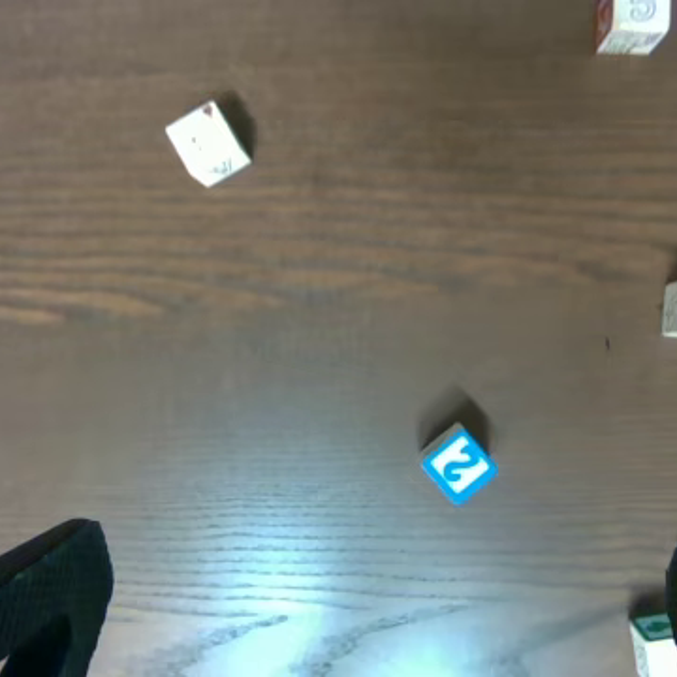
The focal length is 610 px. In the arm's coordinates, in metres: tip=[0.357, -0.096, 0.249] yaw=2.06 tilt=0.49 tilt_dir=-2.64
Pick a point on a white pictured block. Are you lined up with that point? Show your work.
White pictured block: at (655, 649)
Spot straight below the gripper: (382, 413)
Error right in the image ≈ 0.146 m
Error up in the image ≈ -0.120 m
Image right, in the arm's axes = (cos(yaw), sin(yaw)) = (cos(2.06), sin(2.06)) = (-0.470, 0.883)
Image up, in the arm's axes = (-sin(yaw), cos(yaw)) = (-0.883, -0.470)
Move = error right × image right + error up × image up = 0.146 × (-0.470, 0.883) + (-0.120) × (-0.883, -0.470) = (0.037, 0.185) m
Target = tip + move = (0.357, -0.096) + (0.037, 0.185) = (0.394, 0.089) m
Distance to move = √(0.037² + 0.185²) = 0.189 m
Lined up (within 0.02 m)? 0.189 ≥ 0.02, so no
